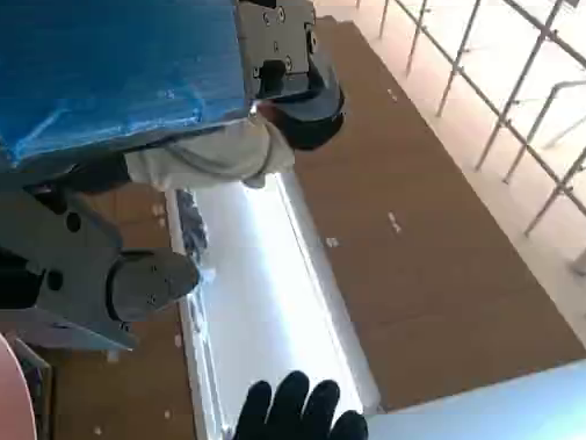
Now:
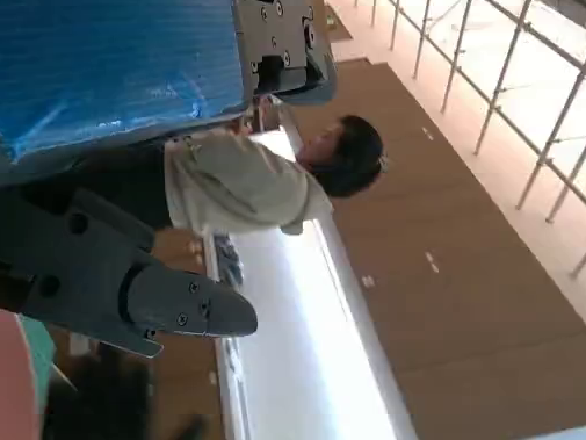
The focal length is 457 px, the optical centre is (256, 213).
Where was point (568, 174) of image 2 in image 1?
[525, 136]
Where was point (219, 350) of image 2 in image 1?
[184, 311]
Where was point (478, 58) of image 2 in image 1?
[443, 18]
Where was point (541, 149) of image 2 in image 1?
[500, 110]
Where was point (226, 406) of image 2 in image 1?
[192, 368]
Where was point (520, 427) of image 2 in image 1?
[473, 377]
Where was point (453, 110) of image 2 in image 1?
[417, 72]
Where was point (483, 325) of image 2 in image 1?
[441, 282]
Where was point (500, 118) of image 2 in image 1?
[463, 80]
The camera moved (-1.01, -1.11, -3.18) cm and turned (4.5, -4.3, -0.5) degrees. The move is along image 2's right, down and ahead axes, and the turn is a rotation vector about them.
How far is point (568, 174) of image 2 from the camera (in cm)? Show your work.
Match in image 1: (525, 136)
Lens distortion: small
With the camera's turn undone = (525, 136) rotated by (-4.5, 4.3, 0.5) degrees = (571, 172)
Shift in x = 571 − 568 = 3 px, too small to triangulate
Estimated depth ≈ 274.1 cm
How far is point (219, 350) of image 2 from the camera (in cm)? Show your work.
Match in image 1: (184, 311)
Lens distortion: small
With the camera's turn undone = (184, 311) rotated by (-4.5, 4.3, 0.5) degrees = (217, 348)
Shift in x = 217 − 219 = -2 px, too small to triangulate
Estimated depth ≈ 211.5 cm
